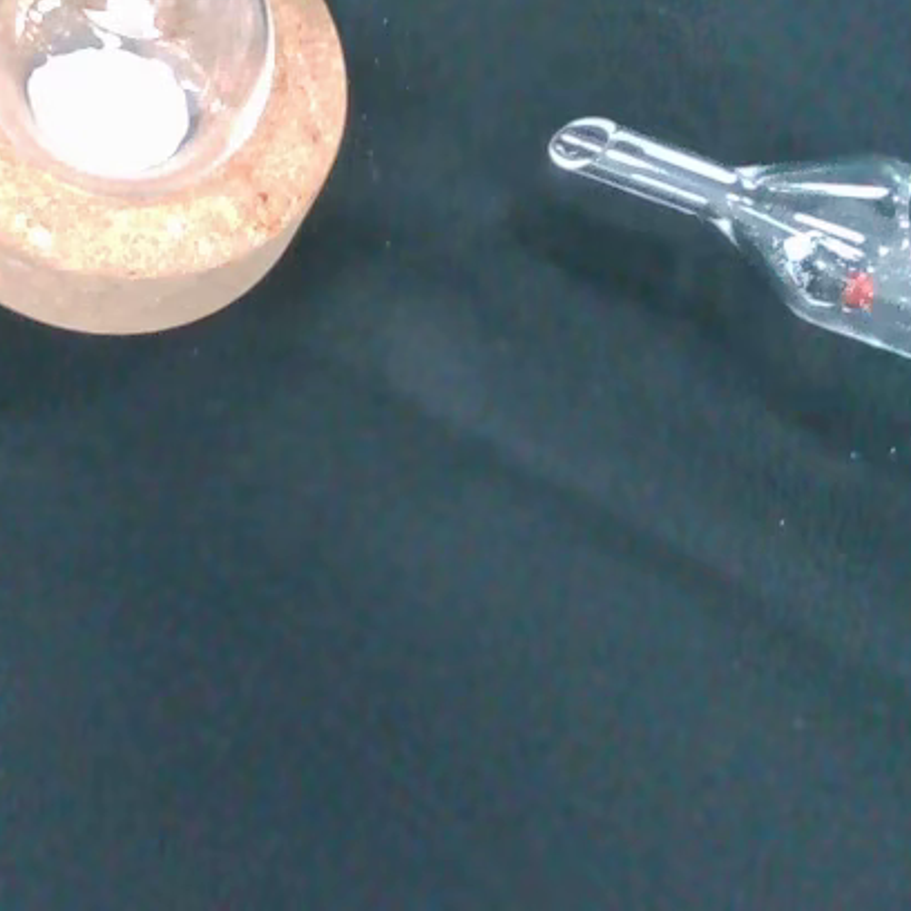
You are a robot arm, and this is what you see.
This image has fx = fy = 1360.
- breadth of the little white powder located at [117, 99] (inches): 1
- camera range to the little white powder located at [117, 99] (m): 0.22
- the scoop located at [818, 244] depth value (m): 0.27
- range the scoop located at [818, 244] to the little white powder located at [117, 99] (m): 0.14
